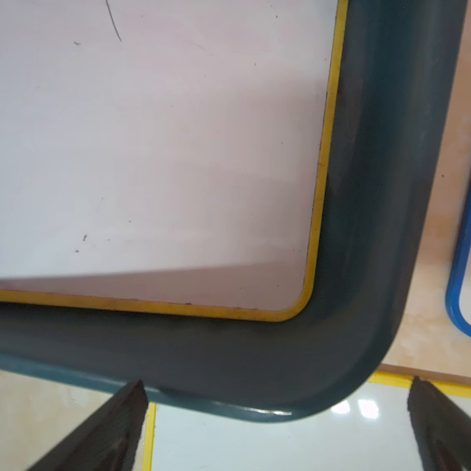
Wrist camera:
Prompt: How far forward until the jaws are level with the yellow-rimmed whiteboard at (103, 164)? A rough figure will do.
Response: Projected onto the approach axis, the distance from the fingertips to the yellow-rimmed whiteboard at (103, 164) comes to 106 mm.

Prompt: Gripper needs to go left or right to reach the yellow-rimmed whiteboard at (103, 164)?
Response: From the hand's current position, the yellow-rimmed whiteboard at (103, 164) is to the left.

Prompt: Teleop question: on the wrist feed, do I drive up or down to aim at the yellow-rimmed whiteboard at (103, 164)?
Response: In the gripper's camera frame, the direction toward the yellow-rimmed whiteboard at (103, 164) is up.

